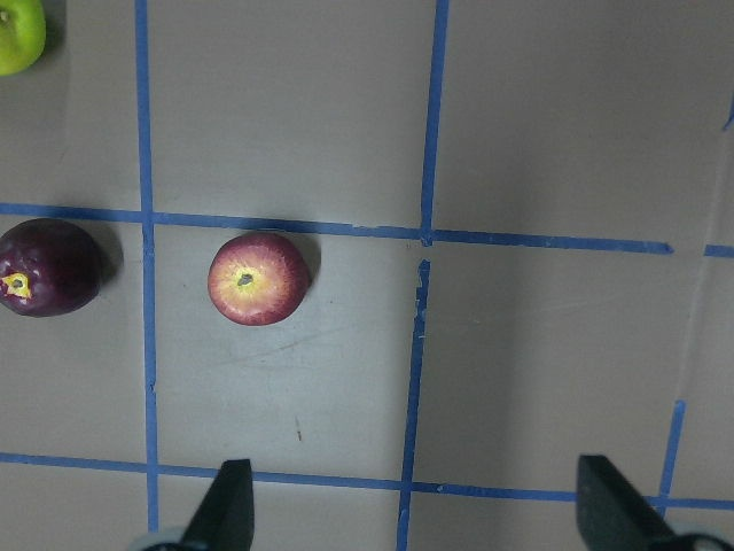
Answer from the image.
- If you spun the picture half a turn, which of the green apple at (29,31) or the red apple at (258,281) would sit lower in the frame?
(1) the green apple
(2) the red apple
- (1) the green apple
- If the robot's leftward approach in the camera view was meant to end in line with the maroon apple at (49,257), which error did it make, stopped short or overshot?
(1) stopped short
(2) overshot
- (1) stopped short
- If this photo were flipped top to bottom, which half would the green apple at (29,31) appear in, left or right?
(1) left
(2) right
- (1) left
- Packing a shelf left to right in the order shown in the photo, does the red apple at (258,281) go in after or before the maroon apple at (49,257)?
(1) before
(2) after
- (2) after
- If the image gets a direction arrow showing which way the green apple at (29,31) must move to reach the gripper, does it point right or left?
(1) right
(2) left
- (1) right
